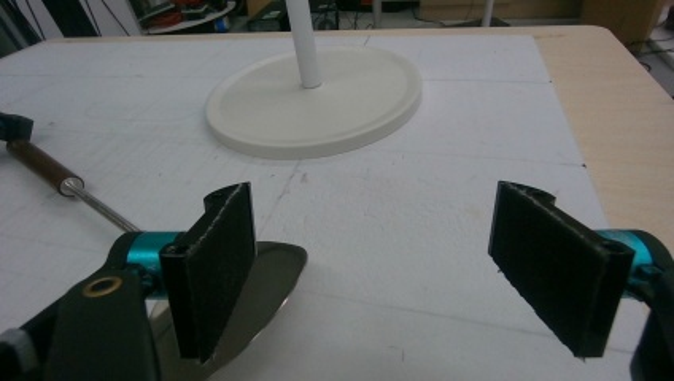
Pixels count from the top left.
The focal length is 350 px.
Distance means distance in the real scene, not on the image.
The point at (229, 81) and the point at (593, 183) sit about 0.33 m from each other.
The z-distance from the camera to the point at (189, 265) is 0.07 m.
Of the point at (291, 42) and the point at (239, 272), nearest the camera position is the point at (239, 272).
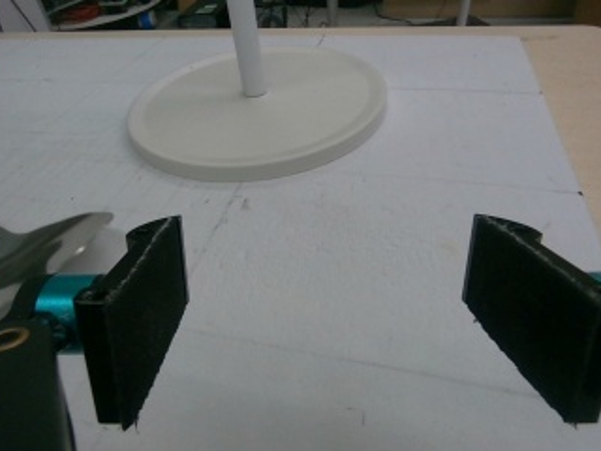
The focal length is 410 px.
The point at (434, 264) and the point at (431, 44) sit about 0.30 m from each other.
The z-distance from the camera to the point at (431, 44) is 0.41 m.
Of the point at (539, 87) and the point at (554, 354), nearest the camera position is the point at (554, 354).
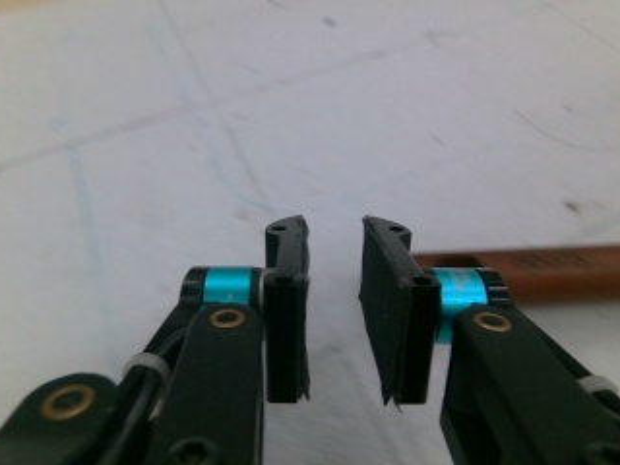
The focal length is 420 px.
The point at (607, 357) and the point at (28, 305) sit about 0.19 m from each other.
The z-distance from the camera to the point at (537, 86) is 0.20 m.
Of the point at (347, 322) and the point at (45, 33), nearest the camera position is the point at (347, 322).
